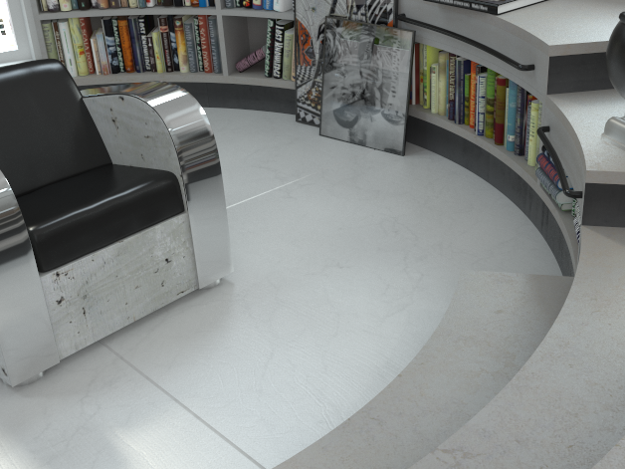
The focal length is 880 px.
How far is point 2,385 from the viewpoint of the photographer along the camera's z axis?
2591mm

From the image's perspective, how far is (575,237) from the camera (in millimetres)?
2805

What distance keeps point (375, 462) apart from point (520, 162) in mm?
1754

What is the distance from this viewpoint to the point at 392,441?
78.7 inches

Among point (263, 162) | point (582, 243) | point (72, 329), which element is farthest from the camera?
point (263, 162)

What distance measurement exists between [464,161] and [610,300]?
1.70 meters

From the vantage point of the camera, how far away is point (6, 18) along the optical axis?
2953 centimetres

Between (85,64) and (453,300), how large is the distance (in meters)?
2.85

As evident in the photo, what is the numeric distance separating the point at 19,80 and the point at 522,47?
1.72 metres

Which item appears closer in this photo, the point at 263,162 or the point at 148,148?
the point at 148,148

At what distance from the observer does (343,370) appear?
2540mm

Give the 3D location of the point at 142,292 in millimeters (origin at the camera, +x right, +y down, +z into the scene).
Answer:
(-522, 179, 2774)

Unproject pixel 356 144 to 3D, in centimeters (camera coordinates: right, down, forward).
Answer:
(21, -41, 409)

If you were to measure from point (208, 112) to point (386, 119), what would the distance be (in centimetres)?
109

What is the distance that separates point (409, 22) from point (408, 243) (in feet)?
3.52

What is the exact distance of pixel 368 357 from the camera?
8.49 feet

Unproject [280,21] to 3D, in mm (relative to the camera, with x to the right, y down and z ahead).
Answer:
(-156, -1045, 4366)

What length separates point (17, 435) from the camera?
239 centimetres

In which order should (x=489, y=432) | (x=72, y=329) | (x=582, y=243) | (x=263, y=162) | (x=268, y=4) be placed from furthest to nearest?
(x=268, y=4)
(x=263, y=162)
(x=72, y=329)
(x=582, y=243)
(x=489, y=432)

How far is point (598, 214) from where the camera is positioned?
2.48m

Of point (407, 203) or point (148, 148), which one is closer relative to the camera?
point (148, 148)

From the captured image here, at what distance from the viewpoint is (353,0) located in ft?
12.9
